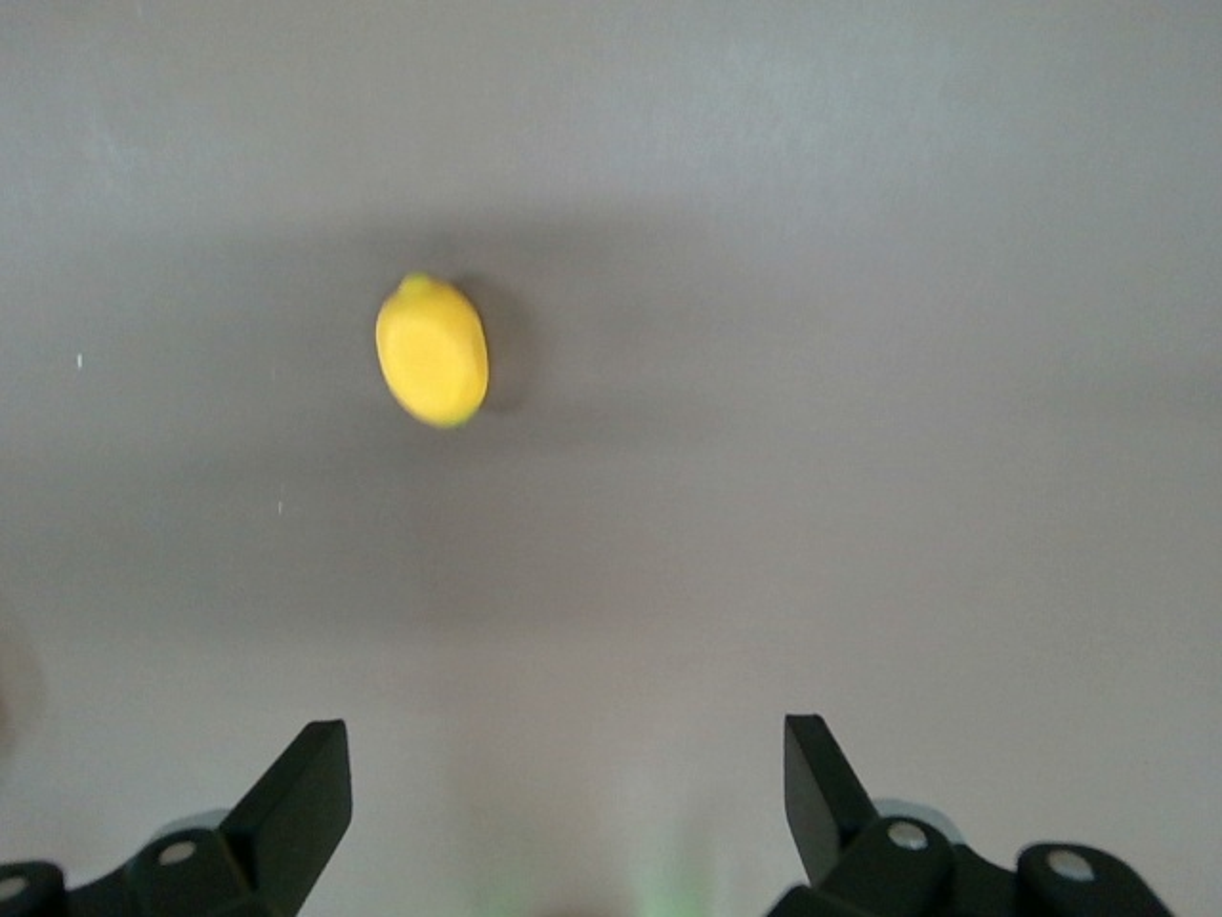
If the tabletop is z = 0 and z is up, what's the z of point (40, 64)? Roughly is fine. 0cm.
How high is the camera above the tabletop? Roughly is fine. 47cm.
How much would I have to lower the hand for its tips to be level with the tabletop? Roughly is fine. 34cm.
